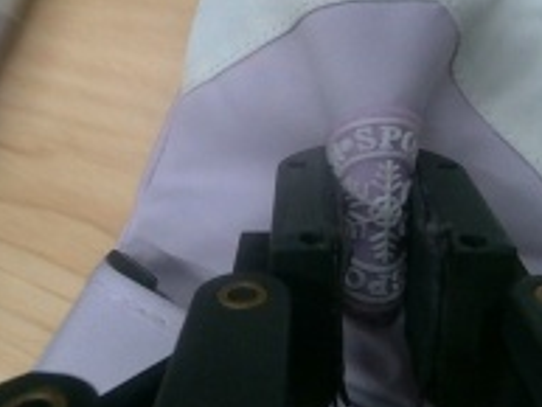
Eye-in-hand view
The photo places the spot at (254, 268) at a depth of 8.5 cm.
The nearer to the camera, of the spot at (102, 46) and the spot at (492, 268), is the spot at (492, 268).
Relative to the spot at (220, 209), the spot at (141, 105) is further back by 5.7 cm.
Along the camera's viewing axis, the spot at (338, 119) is 10.0 cm out.
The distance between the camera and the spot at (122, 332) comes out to 11.6 cm.
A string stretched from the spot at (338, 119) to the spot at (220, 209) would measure 3.7 cm.
